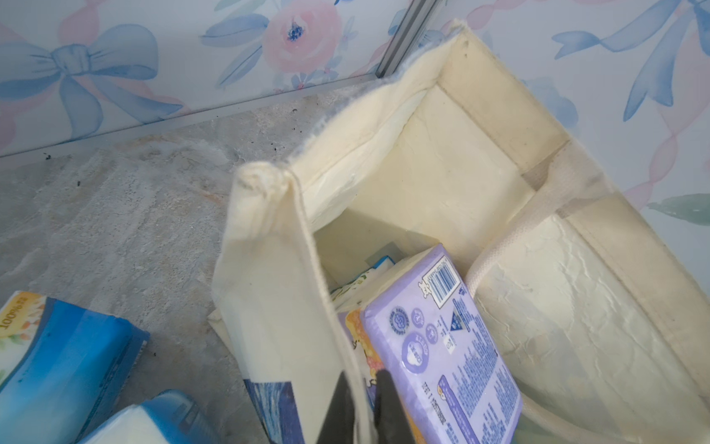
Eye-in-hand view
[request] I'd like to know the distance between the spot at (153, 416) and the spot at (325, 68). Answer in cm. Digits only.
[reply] 50.1
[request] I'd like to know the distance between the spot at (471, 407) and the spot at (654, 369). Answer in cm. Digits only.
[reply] 11.3
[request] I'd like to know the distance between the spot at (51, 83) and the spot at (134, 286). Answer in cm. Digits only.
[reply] 19.6
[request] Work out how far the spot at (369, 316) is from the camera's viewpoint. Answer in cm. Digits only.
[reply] 16.9
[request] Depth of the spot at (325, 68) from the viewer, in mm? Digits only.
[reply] 506
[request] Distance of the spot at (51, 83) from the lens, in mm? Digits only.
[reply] 279
